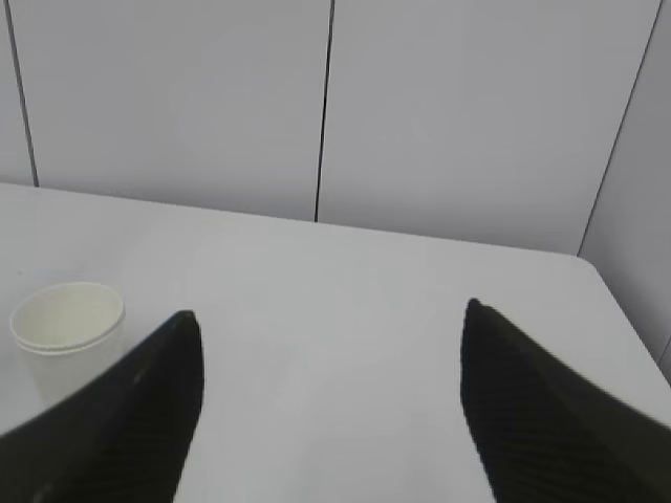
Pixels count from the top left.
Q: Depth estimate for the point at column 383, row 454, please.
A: 387 millimetres
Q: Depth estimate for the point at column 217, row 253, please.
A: 620 millimetres
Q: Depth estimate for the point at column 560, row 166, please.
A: 702 millimetres
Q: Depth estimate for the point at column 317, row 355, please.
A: 475 millimetres
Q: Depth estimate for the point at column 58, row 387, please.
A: 356 millimetres
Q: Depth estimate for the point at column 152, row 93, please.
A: 694 millimetres
